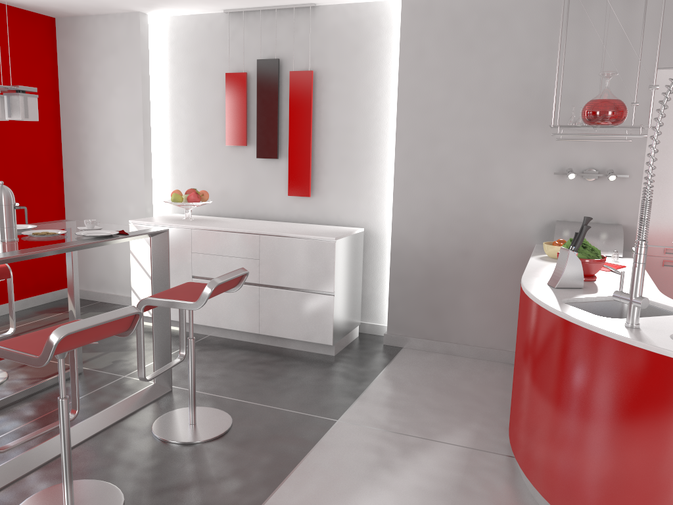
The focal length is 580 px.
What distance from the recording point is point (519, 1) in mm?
3844

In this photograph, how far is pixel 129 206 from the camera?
5294mm

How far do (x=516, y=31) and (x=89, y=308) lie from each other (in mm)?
4238

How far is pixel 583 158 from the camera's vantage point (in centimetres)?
384

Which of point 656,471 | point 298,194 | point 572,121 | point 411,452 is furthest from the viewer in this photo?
point 298,194

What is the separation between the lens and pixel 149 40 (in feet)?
17.1

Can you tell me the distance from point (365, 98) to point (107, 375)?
108 inches

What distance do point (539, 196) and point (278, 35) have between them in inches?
95.8

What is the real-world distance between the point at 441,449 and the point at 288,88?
310 cm

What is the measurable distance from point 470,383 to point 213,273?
2064mm

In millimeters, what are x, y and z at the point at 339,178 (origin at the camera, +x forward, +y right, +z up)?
(4724, 24, 599)

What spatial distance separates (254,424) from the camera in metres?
3.16

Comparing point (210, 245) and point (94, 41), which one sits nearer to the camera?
point (210, 245)

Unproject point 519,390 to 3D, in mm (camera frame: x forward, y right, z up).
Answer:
(2671, 839, -634)

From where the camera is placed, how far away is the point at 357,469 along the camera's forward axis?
274cm

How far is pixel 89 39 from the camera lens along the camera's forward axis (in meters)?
5.19

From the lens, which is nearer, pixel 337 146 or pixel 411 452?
pixel 411 452

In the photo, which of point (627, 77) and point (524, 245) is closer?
point (627, 77)

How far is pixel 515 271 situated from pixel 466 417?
1.24 meters

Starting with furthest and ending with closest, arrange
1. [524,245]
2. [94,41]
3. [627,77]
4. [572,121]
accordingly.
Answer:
[94,41] > [524,245] > [627,77] > [572,121]

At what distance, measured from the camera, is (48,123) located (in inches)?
210

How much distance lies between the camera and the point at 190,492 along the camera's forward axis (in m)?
2.52

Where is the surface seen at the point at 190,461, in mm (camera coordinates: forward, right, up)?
(2772, -695, -992)
